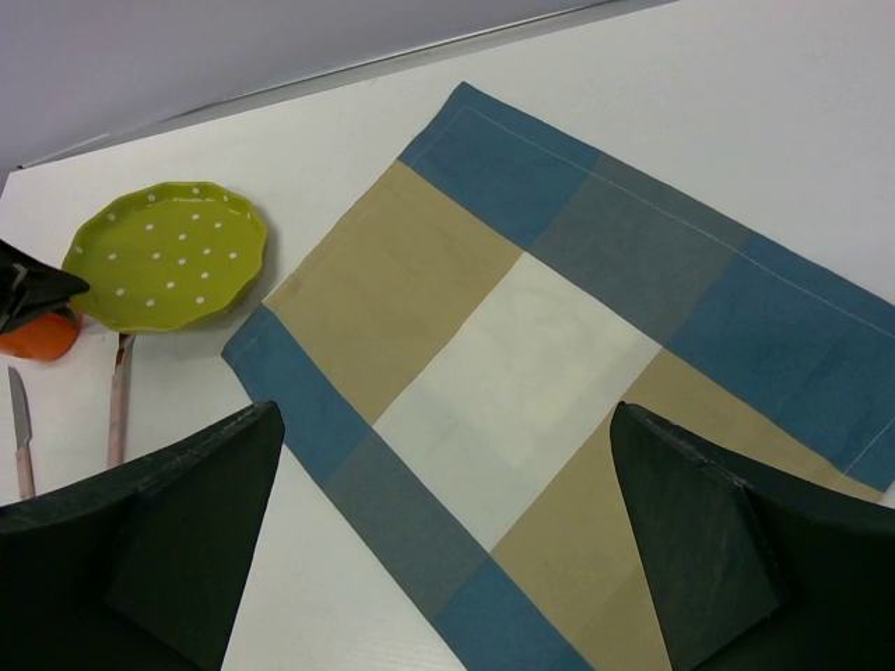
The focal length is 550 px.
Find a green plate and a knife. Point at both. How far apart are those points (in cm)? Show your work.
Green plate: pixel (172, 252), depth ~ 56.5 cm
Knife: pixel (25, 462), depth ~ 59.0 cm
Offset in the image plane ~ 28.3 cm
Depth offset = 59.0 - 56.5 = 2.5 cm
Straight-line distance = sqrt(offset in the image plane**2 + depth offset**2) = sqrt(28.3**2 + 2.5**2) = 28.4 cm
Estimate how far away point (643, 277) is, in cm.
42.1
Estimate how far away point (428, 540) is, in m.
0.41
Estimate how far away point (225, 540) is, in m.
0.11
